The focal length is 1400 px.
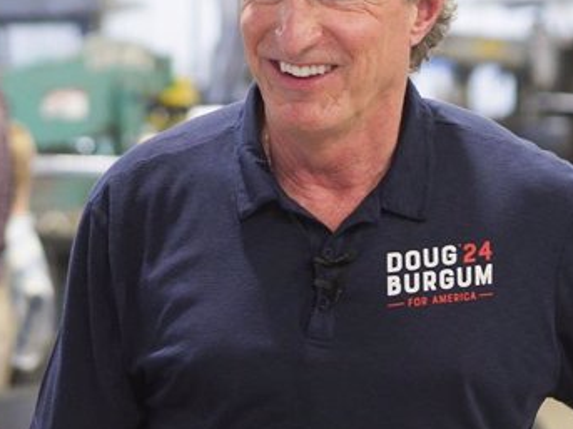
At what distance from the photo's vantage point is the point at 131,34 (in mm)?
9748

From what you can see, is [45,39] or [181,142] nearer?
[181,142]

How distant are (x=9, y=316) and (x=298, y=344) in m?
2.58

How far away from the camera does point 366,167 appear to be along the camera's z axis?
1722mm

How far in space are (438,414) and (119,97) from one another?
464 cm

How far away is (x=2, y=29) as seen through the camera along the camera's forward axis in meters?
8.16

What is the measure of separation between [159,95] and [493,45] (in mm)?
2087

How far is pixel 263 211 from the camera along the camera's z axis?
1689mm

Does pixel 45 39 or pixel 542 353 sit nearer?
pixel 542 353

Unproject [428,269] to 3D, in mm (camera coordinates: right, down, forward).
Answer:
(166, 65, 1660)

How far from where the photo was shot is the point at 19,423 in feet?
10.9

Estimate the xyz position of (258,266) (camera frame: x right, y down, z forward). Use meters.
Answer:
(-0.03, 0.06, 1.66)

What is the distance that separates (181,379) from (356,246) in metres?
0.26

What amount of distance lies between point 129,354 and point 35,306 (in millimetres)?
2654

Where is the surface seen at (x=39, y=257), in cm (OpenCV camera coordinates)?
(-78, 14, 440)

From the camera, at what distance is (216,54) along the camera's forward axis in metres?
5.56

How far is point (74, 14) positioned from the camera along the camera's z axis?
7.98m

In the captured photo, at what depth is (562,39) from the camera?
840 centimetres

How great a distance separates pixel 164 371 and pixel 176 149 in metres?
0.29

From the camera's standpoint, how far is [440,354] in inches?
64.3

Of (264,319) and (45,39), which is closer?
(264,319)
